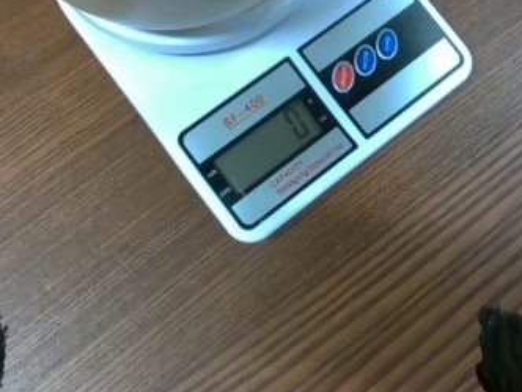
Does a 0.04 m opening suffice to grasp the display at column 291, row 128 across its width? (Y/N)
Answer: Y
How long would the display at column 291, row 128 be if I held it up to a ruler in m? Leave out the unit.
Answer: 0.051
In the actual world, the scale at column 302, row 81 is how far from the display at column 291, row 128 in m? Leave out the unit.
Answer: 0.024
